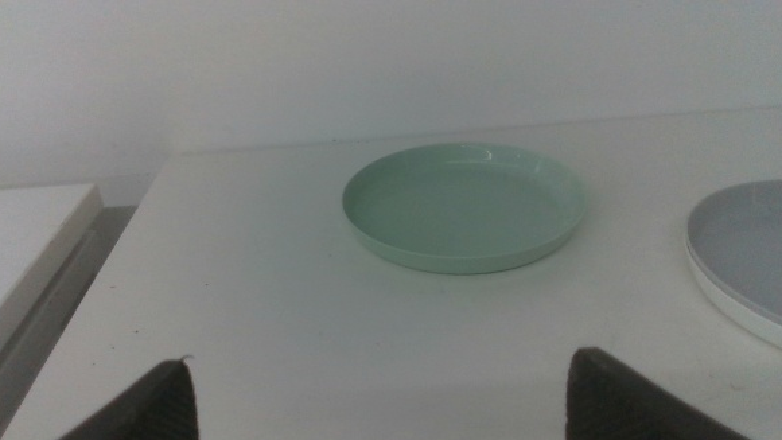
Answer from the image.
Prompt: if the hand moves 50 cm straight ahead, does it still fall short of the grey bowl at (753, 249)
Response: nope

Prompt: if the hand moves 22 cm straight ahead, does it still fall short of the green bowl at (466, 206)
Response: yep

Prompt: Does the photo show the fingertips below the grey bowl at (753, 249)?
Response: yep

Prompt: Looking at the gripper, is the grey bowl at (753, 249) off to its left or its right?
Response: right

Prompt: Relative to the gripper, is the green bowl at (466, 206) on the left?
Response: nope

